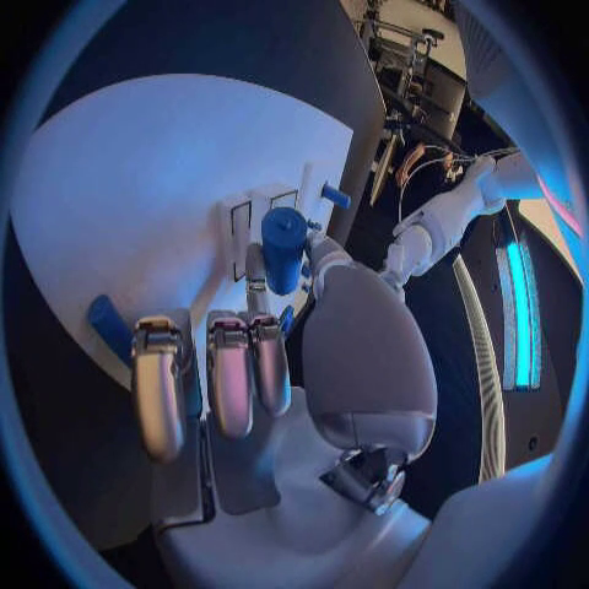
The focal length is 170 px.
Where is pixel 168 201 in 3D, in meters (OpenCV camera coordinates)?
(-0.066, -0.040, 0.070)

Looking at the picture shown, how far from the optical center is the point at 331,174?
234 mm

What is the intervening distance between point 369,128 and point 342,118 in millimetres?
230

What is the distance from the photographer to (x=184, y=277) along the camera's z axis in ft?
0.331

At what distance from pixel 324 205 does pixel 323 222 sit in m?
0.042

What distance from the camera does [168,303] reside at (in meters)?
0.096

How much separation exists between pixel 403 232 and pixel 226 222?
1.293 feet

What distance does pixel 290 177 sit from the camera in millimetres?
152

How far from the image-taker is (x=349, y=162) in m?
0.288

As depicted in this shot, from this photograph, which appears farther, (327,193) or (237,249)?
(327,193)

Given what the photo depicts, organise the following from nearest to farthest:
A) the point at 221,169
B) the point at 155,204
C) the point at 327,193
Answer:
the point at 155,204 → the point at 221,169 → the point at 327,193

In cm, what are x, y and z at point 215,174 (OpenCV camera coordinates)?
(-4.7, -6.0, 8.7)

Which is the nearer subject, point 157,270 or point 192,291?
point 157,270

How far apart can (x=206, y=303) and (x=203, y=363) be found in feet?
0.206

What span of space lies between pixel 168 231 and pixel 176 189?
0.064 feet

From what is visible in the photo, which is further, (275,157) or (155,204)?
(275,157)

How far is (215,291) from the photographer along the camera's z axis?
0.443 ft

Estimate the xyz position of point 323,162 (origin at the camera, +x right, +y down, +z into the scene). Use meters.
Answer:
(0.045, -0.143, 0.194)

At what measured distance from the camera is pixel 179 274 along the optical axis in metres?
0.096

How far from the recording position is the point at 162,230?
74 millimetres

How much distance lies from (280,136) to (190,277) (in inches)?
4.54

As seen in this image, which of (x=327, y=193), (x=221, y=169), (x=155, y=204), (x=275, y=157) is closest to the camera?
(x=155, y=204)

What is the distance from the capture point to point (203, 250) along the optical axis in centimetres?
10.6
